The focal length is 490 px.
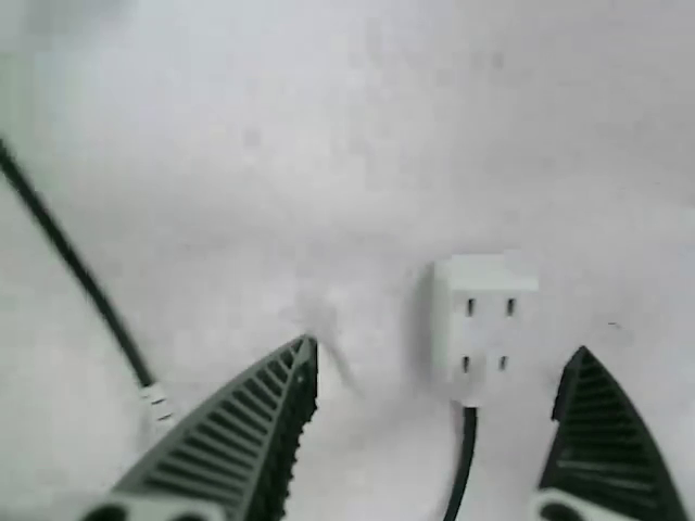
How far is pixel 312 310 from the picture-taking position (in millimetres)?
166

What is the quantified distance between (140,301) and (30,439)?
8.7cm

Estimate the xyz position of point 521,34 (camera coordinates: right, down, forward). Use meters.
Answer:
(0.046, -0.055, 0.124)

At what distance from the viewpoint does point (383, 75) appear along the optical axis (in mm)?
131

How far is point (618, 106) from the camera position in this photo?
0.131m

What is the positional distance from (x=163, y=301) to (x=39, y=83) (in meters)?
0.074

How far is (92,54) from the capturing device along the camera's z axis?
13.1cm

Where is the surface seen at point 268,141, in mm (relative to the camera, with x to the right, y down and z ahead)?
(-19, -32, 141)

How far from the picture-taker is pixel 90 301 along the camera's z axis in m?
0.168

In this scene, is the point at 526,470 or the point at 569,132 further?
the point at 526,470

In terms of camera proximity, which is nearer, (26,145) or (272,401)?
(272,401)

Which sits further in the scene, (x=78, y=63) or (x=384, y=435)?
(x=384, y=435)

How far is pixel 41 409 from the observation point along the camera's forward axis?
19.1 cm

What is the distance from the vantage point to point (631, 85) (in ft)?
0.421

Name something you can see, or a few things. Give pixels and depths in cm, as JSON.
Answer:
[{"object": "white plastic two-socket outlet block", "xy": [480, 319], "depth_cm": 16.3}]

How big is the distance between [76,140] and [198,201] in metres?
0.037

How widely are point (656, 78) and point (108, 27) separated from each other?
142 millimetres

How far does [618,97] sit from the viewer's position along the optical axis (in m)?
0.130
